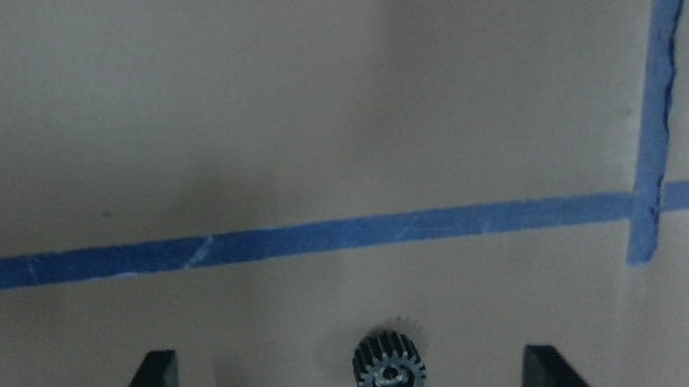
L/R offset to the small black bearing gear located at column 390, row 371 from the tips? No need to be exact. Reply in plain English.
Best guess: 15 millimeters to the right.

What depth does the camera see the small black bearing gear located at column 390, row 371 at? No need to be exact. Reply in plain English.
180 millimeters, roughly.

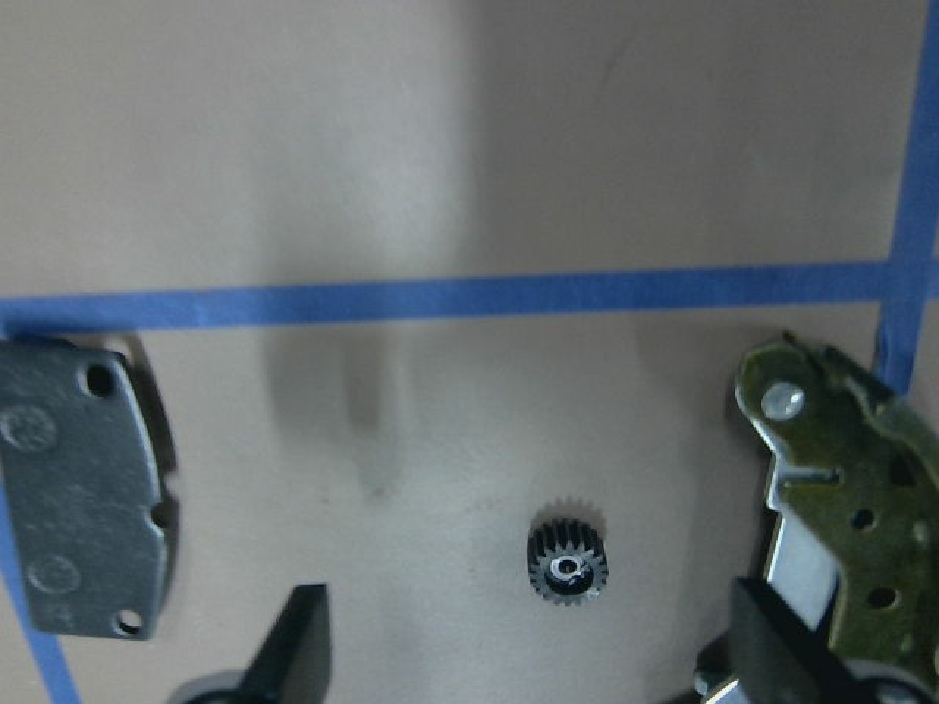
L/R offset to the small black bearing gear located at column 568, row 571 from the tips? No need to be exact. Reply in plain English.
Best guess: 13 millimeters to the right.

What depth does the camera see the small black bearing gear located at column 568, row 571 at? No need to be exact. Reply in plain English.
184 millimeters, roughly.

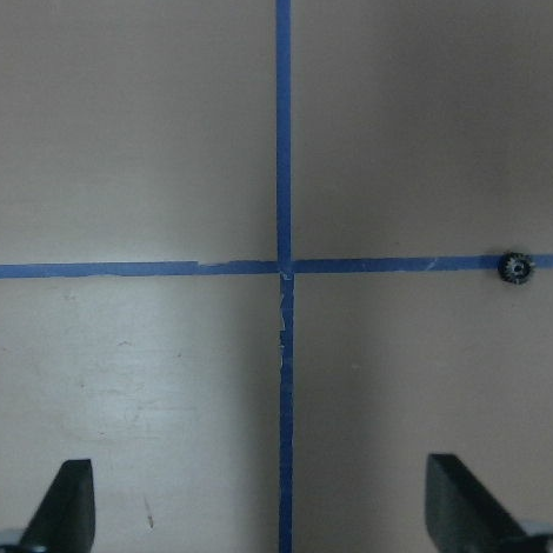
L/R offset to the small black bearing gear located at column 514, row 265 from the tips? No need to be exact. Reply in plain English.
Best guess: 196 millimeters to the right.

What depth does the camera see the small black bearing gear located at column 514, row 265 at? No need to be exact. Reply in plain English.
382 millimeters, roughly.

